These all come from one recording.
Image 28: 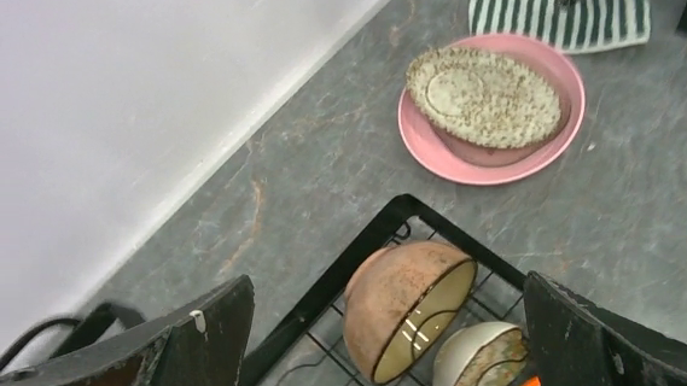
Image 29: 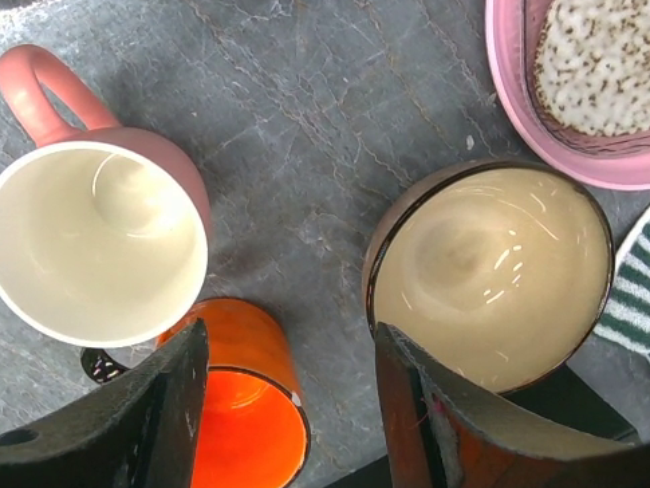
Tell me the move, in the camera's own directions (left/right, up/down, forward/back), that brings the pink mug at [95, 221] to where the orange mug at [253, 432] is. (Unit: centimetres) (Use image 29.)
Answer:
8.4 centimetres to the right; 12.2 centimetres down; 2.4 centimetres forward.
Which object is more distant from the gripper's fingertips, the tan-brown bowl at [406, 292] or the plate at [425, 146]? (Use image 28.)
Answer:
The plate.
